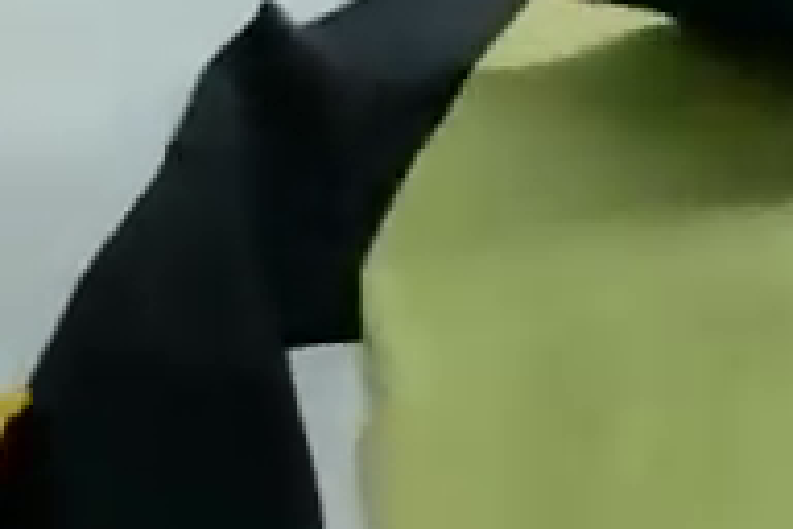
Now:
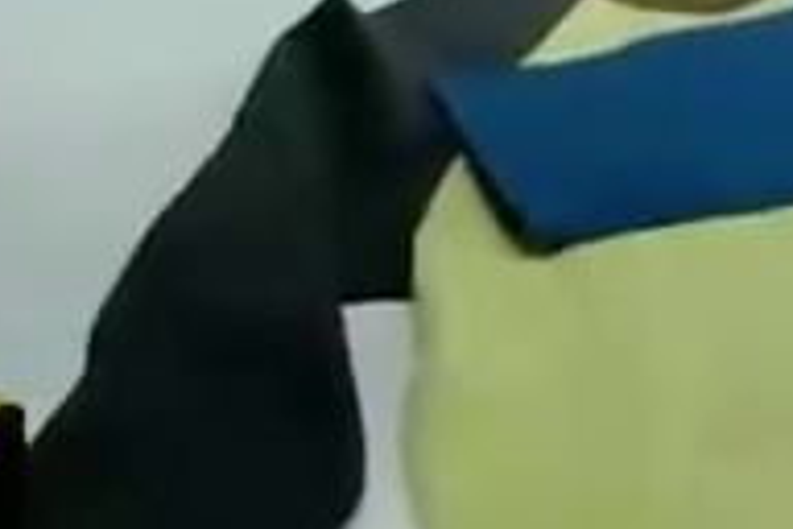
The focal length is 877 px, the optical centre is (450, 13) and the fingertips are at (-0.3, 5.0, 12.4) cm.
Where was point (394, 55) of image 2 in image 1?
[334, 70]
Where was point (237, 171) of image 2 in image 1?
[174, 204]
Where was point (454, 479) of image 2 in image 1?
[417, 526]
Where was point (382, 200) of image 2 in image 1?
[326, 230]
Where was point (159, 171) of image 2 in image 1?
[97, 210]
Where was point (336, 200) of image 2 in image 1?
[279, 232]
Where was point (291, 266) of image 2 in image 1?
[235, 303]
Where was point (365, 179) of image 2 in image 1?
[308, 208]
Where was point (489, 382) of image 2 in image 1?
[449, 416]
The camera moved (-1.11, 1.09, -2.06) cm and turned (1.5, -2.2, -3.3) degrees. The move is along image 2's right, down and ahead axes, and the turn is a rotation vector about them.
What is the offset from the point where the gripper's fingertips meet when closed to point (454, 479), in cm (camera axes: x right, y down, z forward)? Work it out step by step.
Match in image 1: (417, 526)
Lens distortion: too large to triangulate
Estimated depth ~ 23.7 cm
Right of the camera ~ 0.1 cm
Down from the camera ~ 14.0 cm
From the fingertips = (right, down, depth) - fingertips = (0.1, 14.0, 23.7) - (-0.3, 5.0, 12.4) = (0.4, 9.0, 11.3) cm
Would closing now pinch that exact spot? no
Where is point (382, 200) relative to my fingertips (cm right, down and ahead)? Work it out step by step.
Match in image 1: (326, 230)
Lens distortion: small
Without the rotation = (326, 230) rotated by (-1.5, 2.2, 3.3) degrees = (347, 247)
Parallax in y = 247 - 200 = 47 px
Pixels from centre = 247 - 13 = 234 px
Depth = (focal length * move down - pixels from centre * move ahead) / parallax = (877 * 1.09 - 234 * (-2.06)) / 47 = (955.93 - (-482.04)) / 47 = 1437.97 / 47 = 30.6 cm
Right of the camera ~ -2.4 cm
Down from the camera ~ 6.7 cm
From the fingertips = (right, down, depth) - fingertips = (-2.4, 6.7, 30.6) - (-0.3, 5.0, 12.4) = (-2.1, 1.7, 18.2) cm
Would closing now pinch that exact spot? no
